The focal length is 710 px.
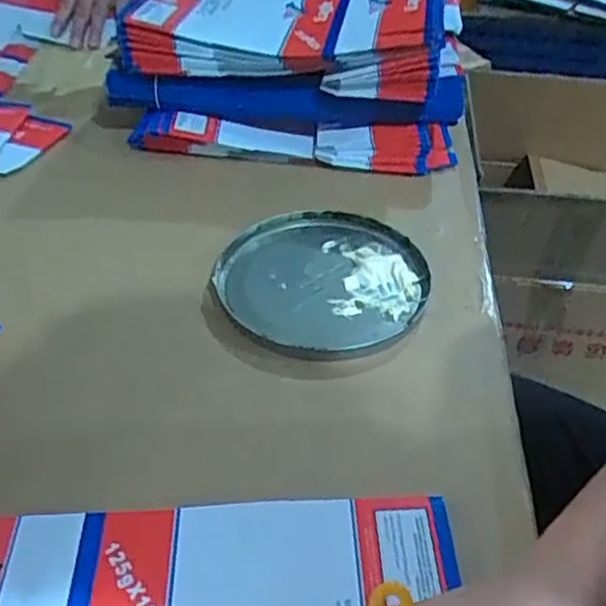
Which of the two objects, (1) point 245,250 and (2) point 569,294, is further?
(2) point 569,294

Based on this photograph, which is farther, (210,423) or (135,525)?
(210,423)

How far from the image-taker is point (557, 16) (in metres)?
2.241

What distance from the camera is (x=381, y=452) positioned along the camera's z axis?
447 mm

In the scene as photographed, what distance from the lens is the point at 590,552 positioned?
286 mm

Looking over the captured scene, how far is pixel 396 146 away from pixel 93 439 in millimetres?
400

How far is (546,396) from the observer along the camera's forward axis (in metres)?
0.527

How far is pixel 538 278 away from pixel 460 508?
2.462 ft

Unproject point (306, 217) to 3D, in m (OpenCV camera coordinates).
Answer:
(0.003, -0.075, 0.626)

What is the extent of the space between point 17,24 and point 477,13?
157.2 centimetres

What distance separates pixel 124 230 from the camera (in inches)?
24.75

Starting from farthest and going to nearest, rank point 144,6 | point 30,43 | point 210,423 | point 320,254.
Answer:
point 30,43, point 144,6, point 320,254, point 210,423

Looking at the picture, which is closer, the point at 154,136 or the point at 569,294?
the point at 154,136

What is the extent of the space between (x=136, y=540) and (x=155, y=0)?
500 mm

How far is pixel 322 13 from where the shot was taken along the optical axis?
0.715 m

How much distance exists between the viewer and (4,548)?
387 mm

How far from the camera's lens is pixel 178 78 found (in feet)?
2.202

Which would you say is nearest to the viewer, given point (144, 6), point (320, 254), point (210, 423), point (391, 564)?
point (391, 564)

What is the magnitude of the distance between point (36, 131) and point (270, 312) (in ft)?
1.144

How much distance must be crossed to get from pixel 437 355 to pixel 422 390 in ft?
0.119

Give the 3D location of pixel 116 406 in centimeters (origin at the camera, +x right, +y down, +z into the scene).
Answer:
(-12.1, 6.7, 46.5)

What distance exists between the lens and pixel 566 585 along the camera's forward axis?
268 millimetres

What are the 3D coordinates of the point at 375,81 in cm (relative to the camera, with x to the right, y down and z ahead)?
(6.8, -20.6, 65.5)
